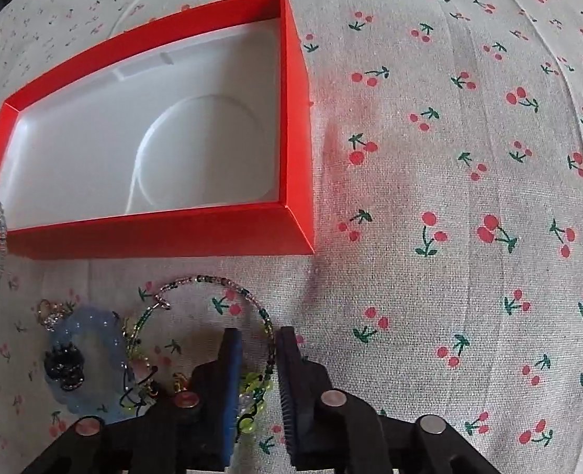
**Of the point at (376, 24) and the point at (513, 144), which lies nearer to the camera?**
The point at (513, 144)

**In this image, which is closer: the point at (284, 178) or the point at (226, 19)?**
The point at (284, 178)

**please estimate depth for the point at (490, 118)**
12.2 cm

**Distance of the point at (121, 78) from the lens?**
12.5 cm

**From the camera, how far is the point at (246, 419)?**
10.9 cm

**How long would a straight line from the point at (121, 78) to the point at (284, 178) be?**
11.2 cm

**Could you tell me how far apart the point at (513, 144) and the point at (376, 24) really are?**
9.2 cm

